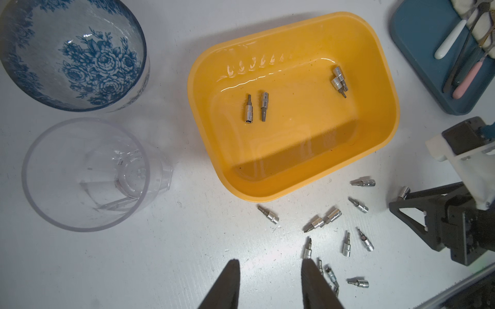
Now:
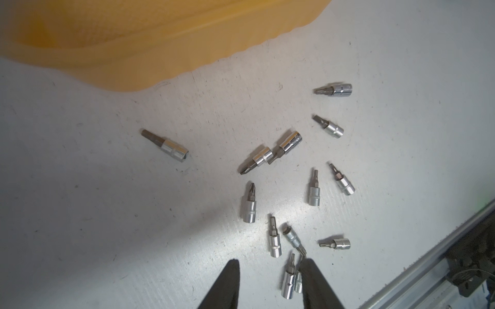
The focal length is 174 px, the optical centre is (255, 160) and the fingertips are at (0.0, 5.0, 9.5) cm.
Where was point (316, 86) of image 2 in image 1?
[352, 179]
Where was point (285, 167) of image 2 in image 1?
[329, 229]
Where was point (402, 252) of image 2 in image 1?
[408, 296]
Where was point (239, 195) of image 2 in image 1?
[301, 244]
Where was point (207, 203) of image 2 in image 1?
[284, 247]
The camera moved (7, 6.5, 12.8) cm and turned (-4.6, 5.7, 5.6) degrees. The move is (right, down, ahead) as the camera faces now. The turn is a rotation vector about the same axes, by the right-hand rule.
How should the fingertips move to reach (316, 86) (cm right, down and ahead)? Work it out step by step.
Match in image 1: (352, 179)
Lens distortion: small, but non-square pixels can throw off triangulation
Depth by eye ≈ 18.4 cm
Right of the camera ≈ 6.5 cm
Down from the camera ≈ -7.3 cm
Offset = (right, down, depth) - fingertips = (6.5, -7.3, 18.4) - (0.0, 5.0, 9.5) = (6.5, -12.3, 8.9) cm
Would closing now pinch that exact spot? no
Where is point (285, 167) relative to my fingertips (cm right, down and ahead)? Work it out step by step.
Match in image 1: (329, 229)
Lens distortion: small, but non-square pixels can throw off triangulation
Depth by eye ≈ 17.4 cm
Right of the camera = (x - centre x) * depth / focal length = (285 - 255) * 17.4 / 174 = 3.0 cm
Down from the camera = (y - centre y) * depth / focal length = (167 - 160) * 17.4 / 174 = 0.7 cm
Offset = (right, down, depth) - fingertips = (3.0, 0.7, 17.4) - (0.0, 5.0, 9.5) = (3.0, -4.3, 7.9) cm
Would closing now pinch that exact spot? no
